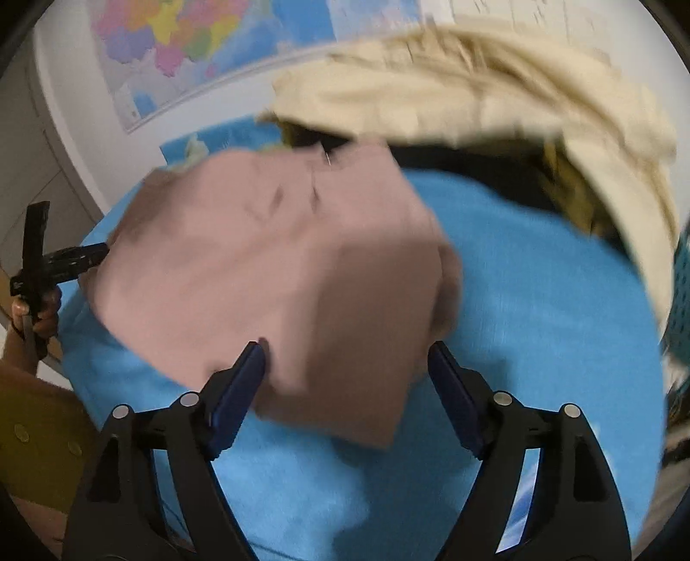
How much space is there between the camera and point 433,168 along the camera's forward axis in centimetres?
22.0

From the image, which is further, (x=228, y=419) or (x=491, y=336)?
(x=491, y=336)

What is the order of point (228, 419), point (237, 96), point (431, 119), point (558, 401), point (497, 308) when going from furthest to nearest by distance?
point (237, 96) → point (431, 119) → point (497, 308) → point (558, 401) → point (228, 419)

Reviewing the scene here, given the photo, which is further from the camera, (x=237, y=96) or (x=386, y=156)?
(x=237, y=96)

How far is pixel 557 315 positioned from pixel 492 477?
12.7 cm

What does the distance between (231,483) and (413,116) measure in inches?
11.10

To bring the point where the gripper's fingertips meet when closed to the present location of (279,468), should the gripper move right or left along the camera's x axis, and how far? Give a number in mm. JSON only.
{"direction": "left", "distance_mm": 35}

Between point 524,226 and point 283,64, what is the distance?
0.41m

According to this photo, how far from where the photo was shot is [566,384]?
3.96 inches

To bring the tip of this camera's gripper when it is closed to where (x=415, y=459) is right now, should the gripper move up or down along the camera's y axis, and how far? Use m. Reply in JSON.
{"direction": "down", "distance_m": 0.044}

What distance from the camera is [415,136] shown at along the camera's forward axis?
0.19 meters

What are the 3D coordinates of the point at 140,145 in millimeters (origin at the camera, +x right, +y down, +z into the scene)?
(-627, -415, 536)

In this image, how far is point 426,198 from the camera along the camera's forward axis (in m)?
0.21

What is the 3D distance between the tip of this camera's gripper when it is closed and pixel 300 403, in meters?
0.04

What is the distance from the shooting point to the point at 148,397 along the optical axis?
139mm

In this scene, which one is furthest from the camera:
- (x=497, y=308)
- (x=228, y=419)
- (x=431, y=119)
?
(x=431, y=119)

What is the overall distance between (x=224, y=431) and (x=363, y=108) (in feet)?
0.81

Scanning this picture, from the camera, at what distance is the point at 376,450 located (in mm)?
104

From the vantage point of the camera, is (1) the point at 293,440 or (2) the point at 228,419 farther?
(1) the point at 293,440

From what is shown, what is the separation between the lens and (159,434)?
0.05 metres

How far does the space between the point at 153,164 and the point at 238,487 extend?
34.15 inches

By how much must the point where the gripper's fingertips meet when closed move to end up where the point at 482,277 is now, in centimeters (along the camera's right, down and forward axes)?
(8.4, -4.0, 2.6)

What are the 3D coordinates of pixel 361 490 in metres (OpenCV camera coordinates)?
(0.006, 0.094, 0.094)

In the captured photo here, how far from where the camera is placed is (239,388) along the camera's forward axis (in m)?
0.08

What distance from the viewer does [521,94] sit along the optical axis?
12.3cm

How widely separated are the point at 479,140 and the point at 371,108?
97 mm

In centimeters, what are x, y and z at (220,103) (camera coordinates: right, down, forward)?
(-25.4, -35.7, 39.4)
